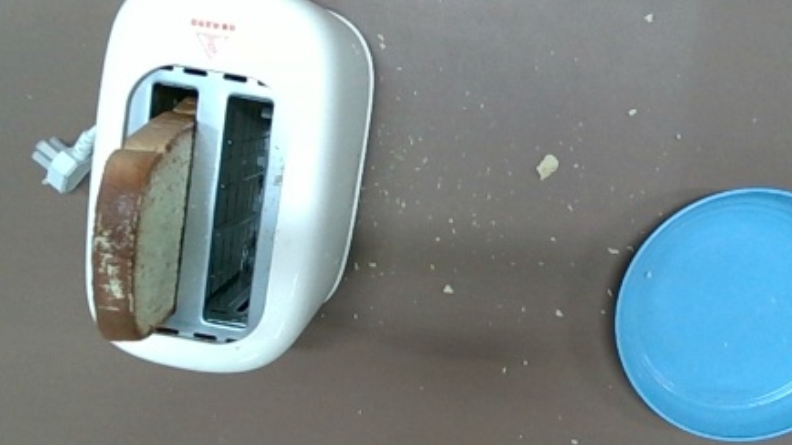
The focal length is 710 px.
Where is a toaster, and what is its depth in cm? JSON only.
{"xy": [265, 68], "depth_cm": 37.1}
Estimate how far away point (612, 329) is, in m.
0.56
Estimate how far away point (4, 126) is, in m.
0.54
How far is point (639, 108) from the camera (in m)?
0.53
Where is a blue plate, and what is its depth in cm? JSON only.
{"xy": [747, 312], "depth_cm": 54.6}
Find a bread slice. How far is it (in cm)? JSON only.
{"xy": [139, 221], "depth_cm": 31.9}
